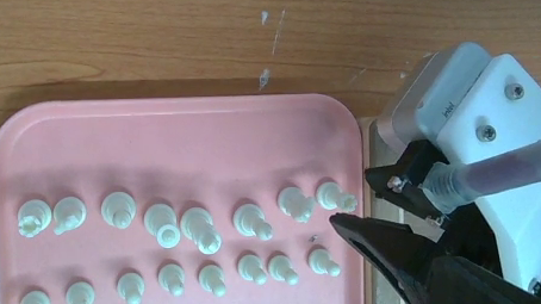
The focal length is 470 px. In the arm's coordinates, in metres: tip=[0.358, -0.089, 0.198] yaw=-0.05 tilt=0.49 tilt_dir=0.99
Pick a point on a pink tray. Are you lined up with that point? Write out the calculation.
Pink tray: pixel (215, 154)
Spot straight below the gripper: (130, 172)
Gap right in the image ≈ 0.052 m
Gap up in the image ≈ 0.010 m
Image right, in the arm's axes = (cos(yaw), sin(yaw)) = (cos(-0.05), sin(-0.05)) = (0.999, -0.050)
Image up, in the arm's axes = (-sin(yaw), cos(yaw)) = (0.050, 0.999)
Move = gap right · image right + gap up · image up = 0.052 · (0.999, -0.050) + 0.010 · (0.050, 0.999) = (0.052, 0.007) m
Goal = tip + move = (0.358, -0.089) + (0.052, 0.007) = (0.410, -0.082) m
Length of the move = √(0.052² + 0.007²) = 0.052 m
Lined up (within 0.02 m)? 0.052 ≥ 0.02, so no
